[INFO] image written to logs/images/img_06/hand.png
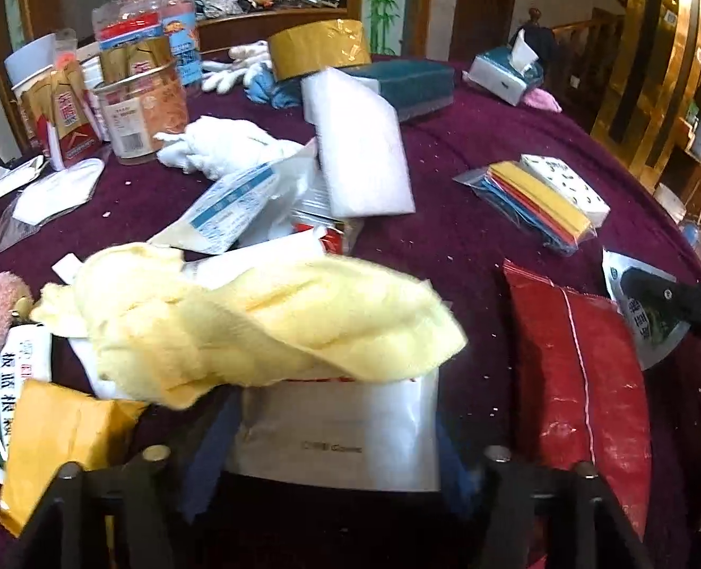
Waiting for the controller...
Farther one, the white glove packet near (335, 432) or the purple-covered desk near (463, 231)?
purple-covered desk
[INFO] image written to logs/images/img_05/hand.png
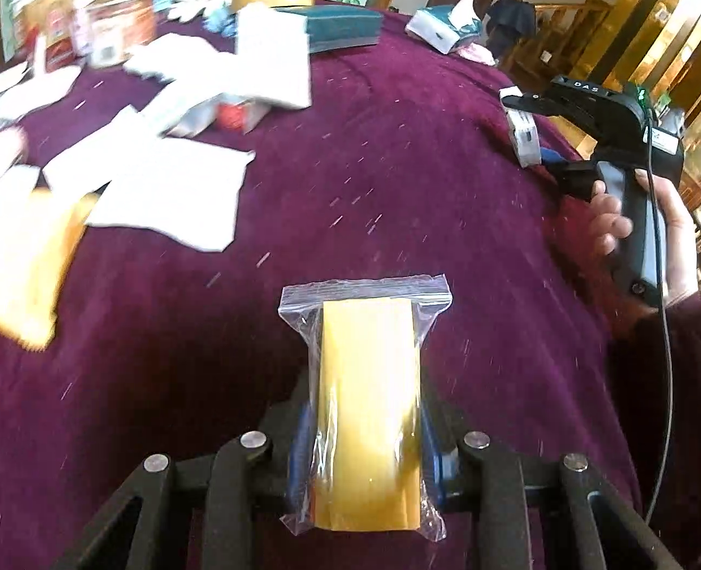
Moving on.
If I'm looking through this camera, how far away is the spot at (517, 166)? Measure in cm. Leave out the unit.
28.7
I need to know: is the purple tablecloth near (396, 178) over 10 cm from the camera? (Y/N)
Y
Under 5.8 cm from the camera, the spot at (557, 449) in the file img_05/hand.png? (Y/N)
N
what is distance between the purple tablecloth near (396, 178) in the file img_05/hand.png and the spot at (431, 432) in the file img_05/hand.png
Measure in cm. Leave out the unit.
17.7
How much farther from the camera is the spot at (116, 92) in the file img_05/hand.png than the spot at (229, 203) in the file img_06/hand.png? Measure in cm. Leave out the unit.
6.6
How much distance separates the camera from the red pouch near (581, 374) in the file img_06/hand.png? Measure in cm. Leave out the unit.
10.7
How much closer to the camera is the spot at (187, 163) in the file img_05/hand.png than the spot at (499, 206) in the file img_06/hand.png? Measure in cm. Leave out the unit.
3.8
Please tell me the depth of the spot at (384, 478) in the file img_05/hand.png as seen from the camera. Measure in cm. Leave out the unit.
8.6
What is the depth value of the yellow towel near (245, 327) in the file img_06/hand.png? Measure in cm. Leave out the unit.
7.3
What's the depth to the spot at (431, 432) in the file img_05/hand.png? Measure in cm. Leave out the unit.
8.2
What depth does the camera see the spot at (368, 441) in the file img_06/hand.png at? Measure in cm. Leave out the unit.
9.2
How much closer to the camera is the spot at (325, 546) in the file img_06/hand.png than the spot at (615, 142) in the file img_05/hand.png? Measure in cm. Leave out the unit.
11.2
